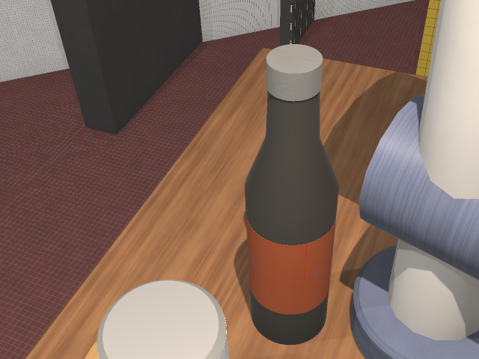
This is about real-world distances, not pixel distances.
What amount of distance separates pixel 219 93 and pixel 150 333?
80.38 inches

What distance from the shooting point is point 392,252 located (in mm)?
462

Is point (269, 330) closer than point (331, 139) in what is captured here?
Yes

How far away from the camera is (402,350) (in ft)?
1.31

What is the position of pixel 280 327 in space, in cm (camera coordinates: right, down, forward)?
(3.0, 10.9, 43.0)

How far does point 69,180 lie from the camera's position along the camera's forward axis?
78.05 inches

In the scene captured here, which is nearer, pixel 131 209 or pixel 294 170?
pixel 294 170

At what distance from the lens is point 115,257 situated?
0.52m

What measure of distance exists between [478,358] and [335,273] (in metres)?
0.14

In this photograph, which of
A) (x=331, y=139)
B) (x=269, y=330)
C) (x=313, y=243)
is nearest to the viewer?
(x=313, y=243)

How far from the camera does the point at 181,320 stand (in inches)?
13.19

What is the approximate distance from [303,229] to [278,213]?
1.9 cm

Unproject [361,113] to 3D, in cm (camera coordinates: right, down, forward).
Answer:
(13.7, -7.4, 65.6)

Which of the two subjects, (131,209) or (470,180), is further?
(131,209)

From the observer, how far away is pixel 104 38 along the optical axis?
193.8 centimetres

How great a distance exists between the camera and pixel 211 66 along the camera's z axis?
2481 millimetres

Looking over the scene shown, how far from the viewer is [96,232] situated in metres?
1.80

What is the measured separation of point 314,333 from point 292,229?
0.412 ft

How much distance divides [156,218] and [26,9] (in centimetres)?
203.6

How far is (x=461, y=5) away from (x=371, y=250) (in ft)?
0.96

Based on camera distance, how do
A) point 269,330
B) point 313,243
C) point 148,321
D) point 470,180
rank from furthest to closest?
point 269,330, point 313,243, point 148,321, point 470,180

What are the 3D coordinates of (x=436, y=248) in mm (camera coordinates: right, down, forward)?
(114, 40, 337)

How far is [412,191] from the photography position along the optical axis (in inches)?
12.93
